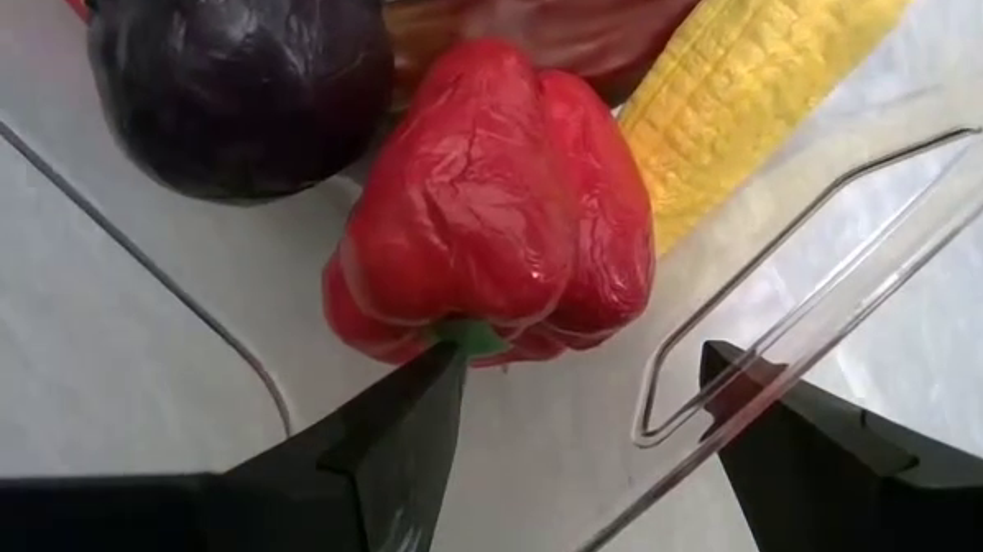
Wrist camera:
what's the side-to-side gap from the fingers to the red pepper @ x=495, y=209
Left 1.7 centimeters.
End effector frame, image vertical: up or down toward the red pepper @ x=495, y=209?
(A) down
(B) up
B
